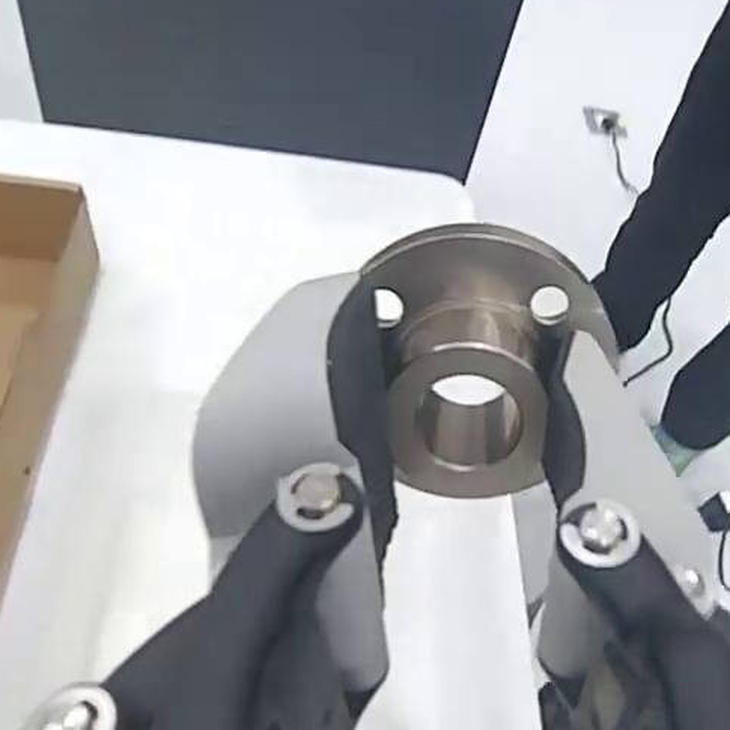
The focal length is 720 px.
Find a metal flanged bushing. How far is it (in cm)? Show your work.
Pixel: (492, 303)
Endpoints: (475, 224), (518, 489)
Span in pixels = √((518 − 475)² + (489 − 224)²) = 268 px
Actual span ≈ 5.1 cm
Depth = focal length × actual span / span in pixels = 720 × 5.1 / 268 = 13.7 cm
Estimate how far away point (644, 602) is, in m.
0.083
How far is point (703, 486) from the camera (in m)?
1.325
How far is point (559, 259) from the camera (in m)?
0.131
